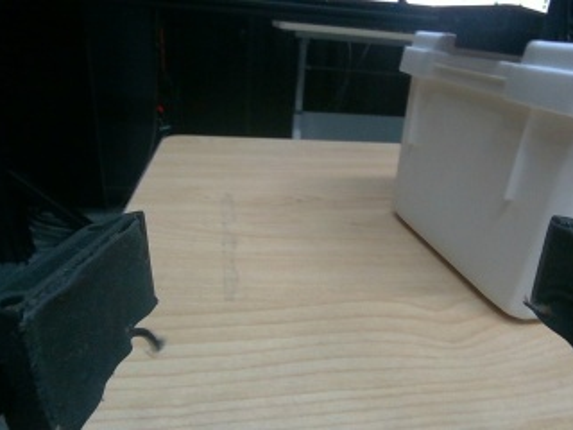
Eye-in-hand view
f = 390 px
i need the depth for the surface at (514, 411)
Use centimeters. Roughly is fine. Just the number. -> 16
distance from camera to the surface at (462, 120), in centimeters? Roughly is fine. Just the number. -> 24
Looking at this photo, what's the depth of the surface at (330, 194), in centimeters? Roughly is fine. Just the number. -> 37
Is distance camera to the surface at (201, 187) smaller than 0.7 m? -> yes
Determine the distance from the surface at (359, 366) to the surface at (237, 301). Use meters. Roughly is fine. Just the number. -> 0.08
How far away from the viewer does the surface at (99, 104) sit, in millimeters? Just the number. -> 1353
